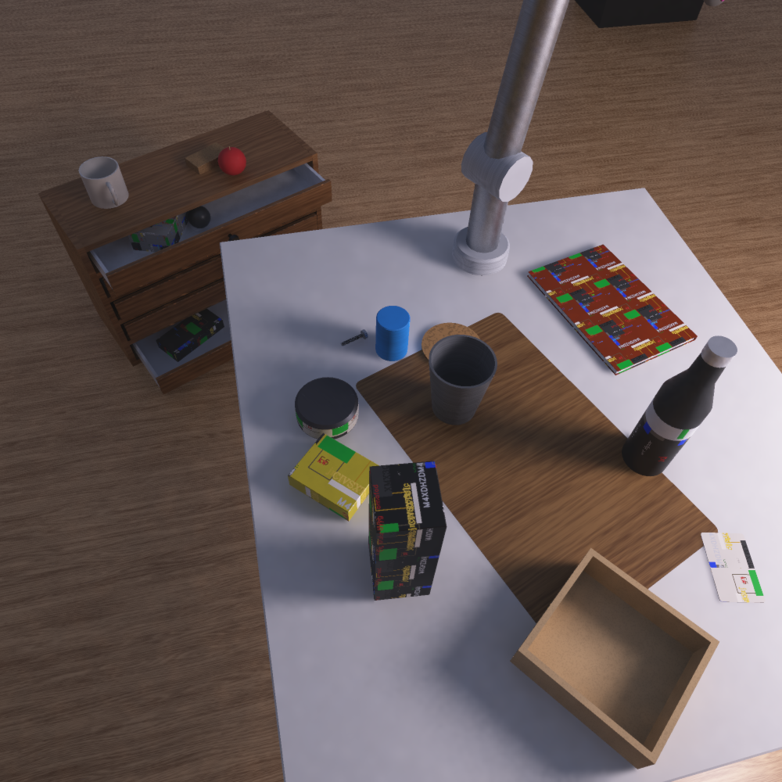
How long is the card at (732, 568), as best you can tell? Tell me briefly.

Probably 8.3 centimetres.

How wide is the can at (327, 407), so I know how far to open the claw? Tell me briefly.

About 8.3 centimetres across.

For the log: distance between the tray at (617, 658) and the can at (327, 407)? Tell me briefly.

Looks like 45.3 centimetres.

